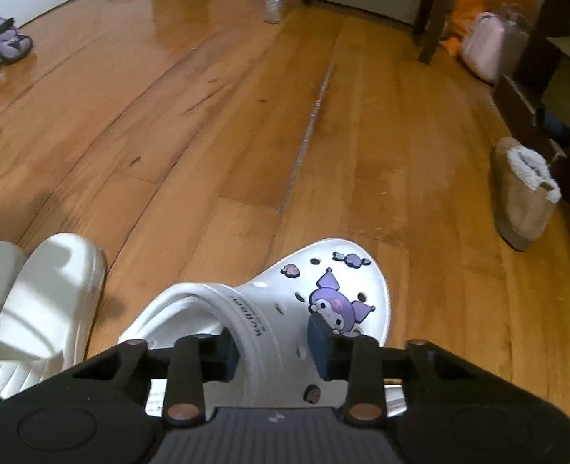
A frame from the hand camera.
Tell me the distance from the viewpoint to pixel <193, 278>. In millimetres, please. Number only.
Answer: 261
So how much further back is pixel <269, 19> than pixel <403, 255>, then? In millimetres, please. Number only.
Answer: 398
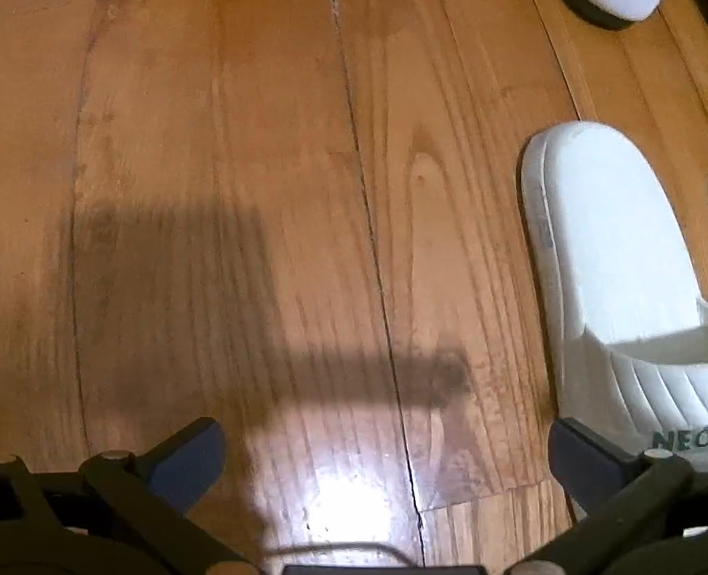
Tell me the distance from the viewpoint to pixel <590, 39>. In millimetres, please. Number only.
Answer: 301
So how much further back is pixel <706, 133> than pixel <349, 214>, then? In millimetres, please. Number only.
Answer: 64
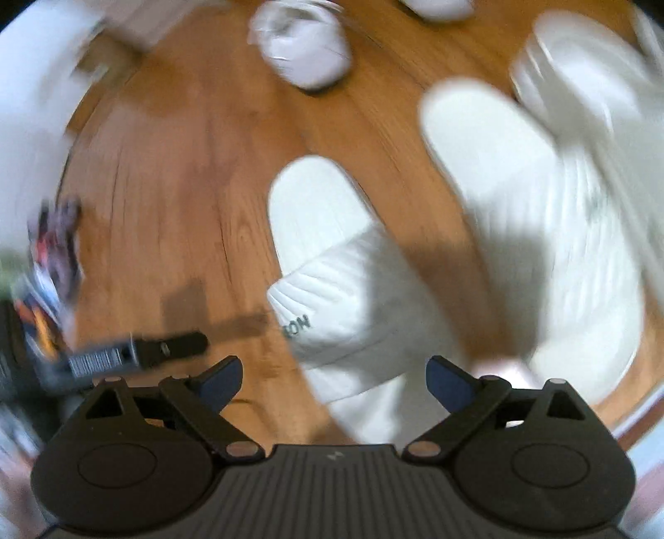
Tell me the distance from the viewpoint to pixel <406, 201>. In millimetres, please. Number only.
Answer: 221
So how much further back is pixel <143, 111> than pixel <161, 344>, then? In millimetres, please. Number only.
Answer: 437
